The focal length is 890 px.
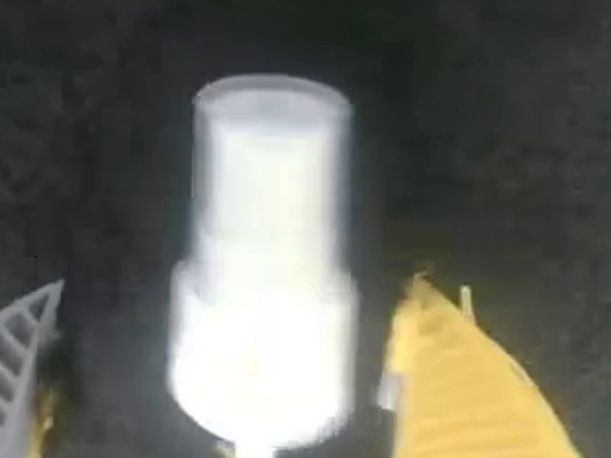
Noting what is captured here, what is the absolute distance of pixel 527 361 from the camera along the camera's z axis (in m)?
0.149

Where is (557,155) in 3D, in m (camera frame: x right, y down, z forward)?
(0.035, -0.011, 0.133)

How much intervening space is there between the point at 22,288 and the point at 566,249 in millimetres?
82

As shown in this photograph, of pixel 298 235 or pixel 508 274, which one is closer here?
pixel 298 235

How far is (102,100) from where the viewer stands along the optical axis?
120 millimetres

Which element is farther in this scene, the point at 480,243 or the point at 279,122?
the point at 480,243

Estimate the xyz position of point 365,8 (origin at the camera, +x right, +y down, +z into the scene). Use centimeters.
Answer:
(0.8, -2.9, 11.9)

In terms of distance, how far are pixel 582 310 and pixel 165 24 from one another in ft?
0.256

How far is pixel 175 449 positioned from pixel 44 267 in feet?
0.132

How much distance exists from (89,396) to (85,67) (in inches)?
2.19

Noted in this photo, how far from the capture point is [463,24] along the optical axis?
12.2 cm

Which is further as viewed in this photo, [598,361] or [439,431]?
[598,361]

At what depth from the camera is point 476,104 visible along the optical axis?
127mm

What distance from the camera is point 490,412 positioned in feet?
0.356

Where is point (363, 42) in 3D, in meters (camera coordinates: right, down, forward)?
(0.008, -0.025, 0.121)

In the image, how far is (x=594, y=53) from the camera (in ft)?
0.415

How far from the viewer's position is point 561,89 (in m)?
0.128

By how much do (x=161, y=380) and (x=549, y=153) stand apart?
0.068m

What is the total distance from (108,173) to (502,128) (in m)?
0.056

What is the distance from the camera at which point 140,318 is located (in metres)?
0.137

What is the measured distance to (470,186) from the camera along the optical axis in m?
0.134
